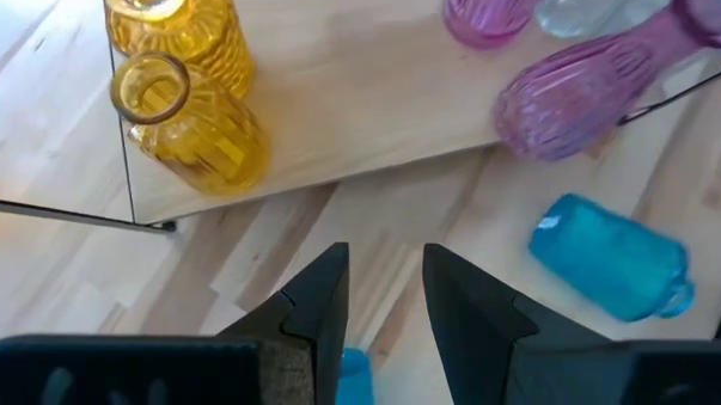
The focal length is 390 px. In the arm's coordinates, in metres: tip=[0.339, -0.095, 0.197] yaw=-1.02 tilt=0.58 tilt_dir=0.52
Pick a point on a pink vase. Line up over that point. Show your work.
Pink vase: pixel (490, 2)
Spot straight below the gripper: (366, 276)
Gap right in the image: about 0.079 m
Gap up in the image: about 0.172 m
Image right, in the arm's axes = (cos(yaw), sin(yaw)) = (cos(-1.02), sin(-1.02)) = (0.523, -0.852)
Image up, in the arm's axes = (-sin(yaw), cos(yaw)) = (0.852, 0.523)
Move = gap right * image right + gap up * image up = 0.079 * (0.523, -0.852) + 0.172 * (0.852, 0.523) = (0.188, 0.023) m
New position = tip + move = (0.339, -0.095) + (0.188, 0.023) = (0.527, -0.072) m
Distance to move = sqrt(0.188^2 + 0.023^2) = 0.189 m
Lined up before the move (within 0.02 m)? 0.189 >= 0.02, so no
